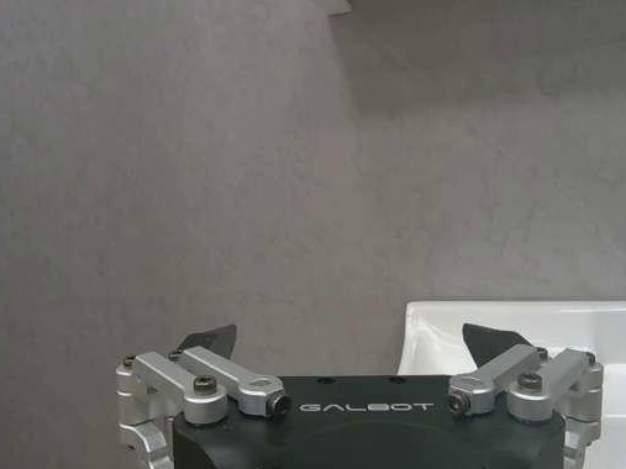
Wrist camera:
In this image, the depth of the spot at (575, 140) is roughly 52.2 cm.
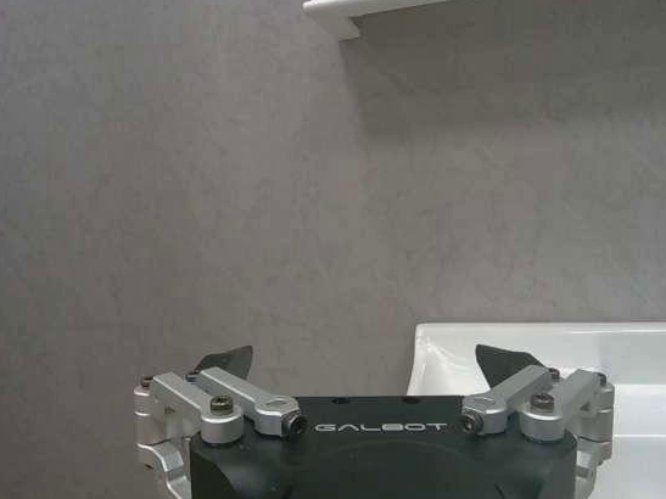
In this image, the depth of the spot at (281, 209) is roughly 63.2 cm.
